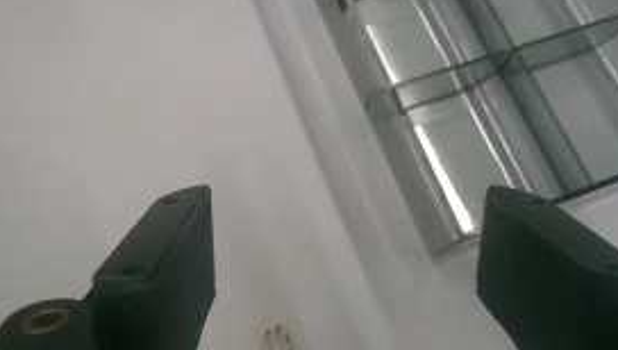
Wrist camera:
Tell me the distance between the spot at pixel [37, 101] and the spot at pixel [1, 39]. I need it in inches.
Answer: 1.4 inches
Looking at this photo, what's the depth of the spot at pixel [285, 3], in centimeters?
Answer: 22.2 centimeters
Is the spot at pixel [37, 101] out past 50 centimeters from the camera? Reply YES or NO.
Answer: NO
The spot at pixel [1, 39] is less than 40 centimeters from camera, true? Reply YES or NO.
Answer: YES
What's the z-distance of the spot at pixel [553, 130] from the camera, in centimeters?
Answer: 20.9 centimeters
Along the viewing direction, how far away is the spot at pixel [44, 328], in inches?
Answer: 2.4 inches
